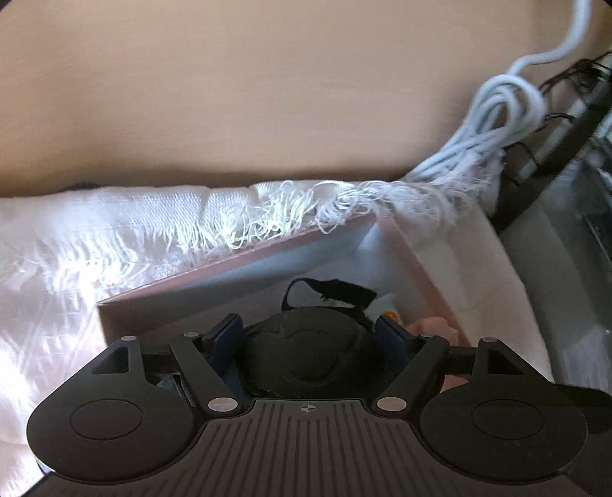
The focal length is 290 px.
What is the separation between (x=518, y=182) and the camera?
0.205 m

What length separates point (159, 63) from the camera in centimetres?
10.1

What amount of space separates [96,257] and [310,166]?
159mm

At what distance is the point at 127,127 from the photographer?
12.3 centimetres

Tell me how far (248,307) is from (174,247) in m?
0.068

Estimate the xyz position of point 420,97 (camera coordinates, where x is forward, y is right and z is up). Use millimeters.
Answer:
(176, 83, 115)

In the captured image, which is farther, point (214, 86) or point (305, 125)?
point (305, 125)

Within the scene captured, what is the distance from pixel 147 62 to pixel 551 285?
34.3cm

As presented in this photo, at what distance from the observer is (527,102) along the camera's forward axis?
14.1 cm

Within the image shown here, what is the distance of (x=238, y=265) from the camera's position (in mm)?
156

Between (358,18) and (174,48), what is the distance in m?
0.096

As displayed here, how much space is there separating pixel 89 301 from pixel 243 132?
14.5cm

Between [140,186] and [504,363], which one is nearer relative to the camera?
[504,363]

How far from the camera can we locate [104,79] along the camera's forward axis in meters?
0.093

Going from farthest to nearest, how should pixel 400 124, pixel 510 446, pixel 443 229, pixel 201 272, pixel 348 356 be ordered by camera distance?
pixel 443 229 > pixel 400 124 > pixel 201 272 > pixel 348 356 > pixel 510 446

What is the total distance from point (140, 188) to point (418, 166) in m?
0.215

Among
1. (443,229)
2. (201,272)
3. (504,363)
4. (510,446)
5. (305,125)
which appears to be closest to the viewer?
(510,446)

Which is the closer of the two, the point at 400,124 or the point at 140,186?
the point at 140,186

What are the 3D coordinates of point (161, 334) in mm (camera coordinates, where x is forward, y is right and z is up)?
(166, -97, -53)

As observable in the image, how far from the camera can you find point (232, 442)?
48mm

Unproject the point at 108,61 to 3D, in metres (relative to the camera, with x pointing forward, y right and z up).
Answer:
(0.086, -0.094, 0.091)

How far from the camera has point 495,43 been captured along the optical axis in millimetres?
135

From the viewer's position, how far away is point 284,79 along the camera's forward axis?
0.138 metres
